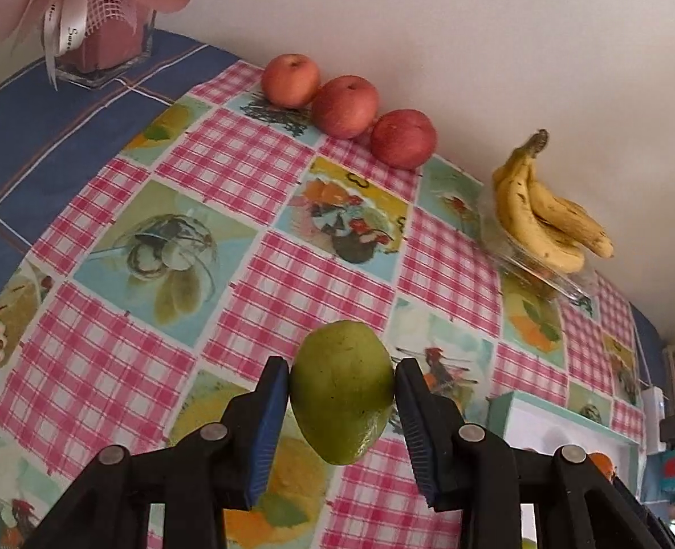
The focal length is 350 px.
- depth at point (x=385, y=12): 34.1 cm.
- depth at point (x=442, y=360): 29.6 cm.
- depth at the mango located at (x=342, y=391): 11.1 cm.
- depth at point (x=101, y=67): 30.0 cm.
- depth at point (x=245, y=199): 29.9 cm.
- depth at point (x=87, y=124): 27.7 cm.
